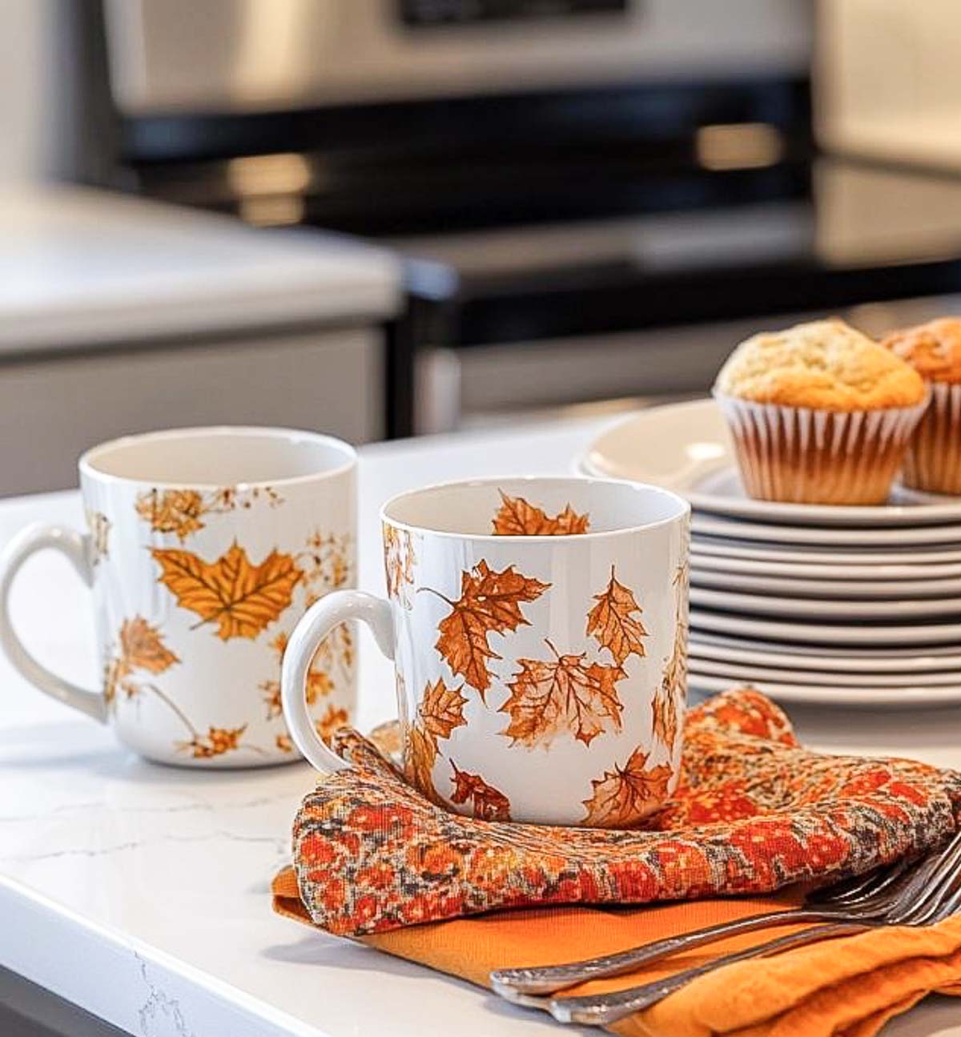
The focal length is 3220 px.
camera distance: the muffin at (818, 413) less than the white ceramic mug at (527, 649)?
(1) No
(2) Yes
(1) No
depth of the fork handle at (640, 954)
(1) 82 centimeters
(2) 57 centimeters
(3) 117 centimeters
(1) 82 centimeters
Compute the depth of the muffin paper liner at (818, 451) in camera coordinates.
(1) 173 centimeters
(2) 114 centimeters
(2) 114 centimeters
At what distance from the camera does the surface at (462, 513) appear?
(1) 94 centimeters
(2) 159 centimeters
(1) 94 centimeters
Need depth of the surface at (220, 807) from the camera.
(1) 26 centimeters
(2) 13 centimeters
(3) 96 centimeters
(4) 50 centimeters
(3) 96 centimeters
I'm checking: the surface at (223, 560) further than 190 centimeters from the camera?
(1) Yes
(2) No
(2) No
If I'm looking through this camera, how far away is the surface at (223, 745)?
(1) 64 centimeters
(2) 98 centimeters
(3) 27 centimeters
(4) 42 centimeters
(2) 98 centimeters
